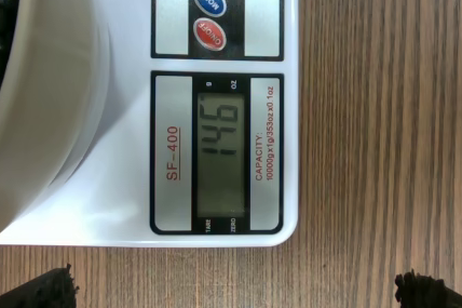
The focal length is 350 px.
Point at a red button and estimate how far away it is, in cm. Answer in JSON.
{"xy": [209, 35], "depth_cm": 14.7}
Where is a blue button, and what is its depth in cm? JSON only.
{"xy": [209, 1], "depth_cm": 14.8}
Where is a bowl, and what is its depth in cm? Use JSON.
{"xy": [35, 144], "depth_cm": 8.9}
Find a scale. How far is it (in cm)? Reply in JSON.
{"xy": [184, 181], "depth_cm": 14.6}
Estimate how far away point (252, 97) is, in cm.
14.9
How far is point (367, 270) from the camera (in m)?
0.165
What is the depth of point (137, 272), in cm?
16.9
